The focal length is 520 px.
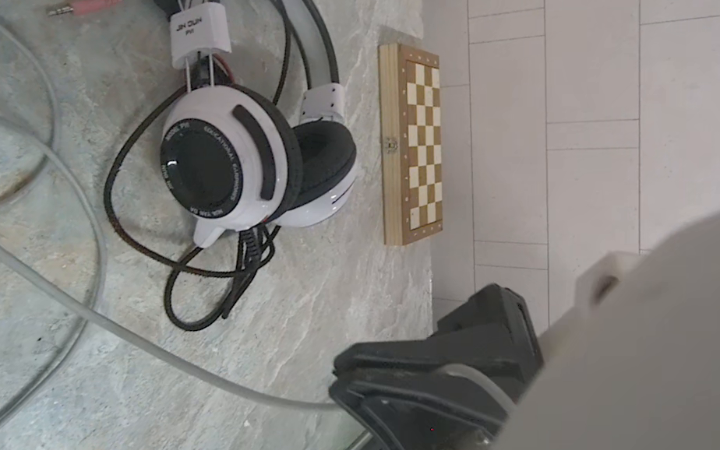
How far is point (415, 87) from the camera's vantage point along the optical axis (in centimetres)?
68.2

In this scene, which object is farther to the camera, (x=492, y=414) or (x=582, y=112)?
(x=582, y=112)

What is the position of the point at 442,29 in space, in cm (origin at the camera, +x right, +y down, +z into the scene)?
(13.7, -29.6, 81.9)

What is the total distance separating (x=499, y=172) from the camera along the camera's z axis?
0.810 m

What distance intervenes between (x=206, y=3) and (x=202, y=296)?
21.5 cm

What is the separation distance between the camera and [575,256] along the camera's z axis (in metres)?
0.765

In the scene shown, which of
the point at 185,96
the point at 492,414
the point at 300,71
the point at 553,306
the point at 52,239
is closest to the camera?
the point at 492,414

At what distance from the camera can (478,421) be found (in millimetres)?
209

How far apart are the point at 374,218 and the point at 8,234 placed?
0.396m

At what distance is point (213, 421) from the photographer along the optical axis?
474 mm

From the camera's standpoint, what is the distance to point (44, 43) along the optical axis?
0.345 meters

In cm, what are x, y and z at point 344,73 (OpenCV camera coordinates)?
(-1.6, -16.3, 60.1)

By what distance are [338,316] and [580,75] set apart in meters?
0.467

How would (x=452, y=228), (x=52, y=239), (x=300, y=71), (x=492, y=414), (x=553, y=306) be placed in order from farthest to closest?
(x=452, y=228), (x=553, y=306), (x=300, y=71), (x=52, y=239), (x=492, y=414)

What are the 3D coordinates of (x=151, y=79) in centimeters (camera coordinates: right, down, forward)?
(-14.9, -10.1, 40.5)

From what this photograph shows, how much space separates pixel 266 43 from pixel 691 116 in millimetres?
557

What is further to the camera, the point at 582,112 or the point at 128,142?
the point at 582,112

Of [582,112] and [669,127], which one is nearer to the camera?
[669,127]

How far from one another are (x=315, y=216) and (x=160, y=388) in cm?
16.3

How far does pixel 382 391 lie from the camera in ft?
0.671

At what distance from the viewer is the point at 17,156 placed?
13.28 inches

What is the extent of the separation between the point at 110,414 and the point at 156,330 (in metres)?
0.057

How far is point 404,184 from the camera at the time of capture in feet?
2.209
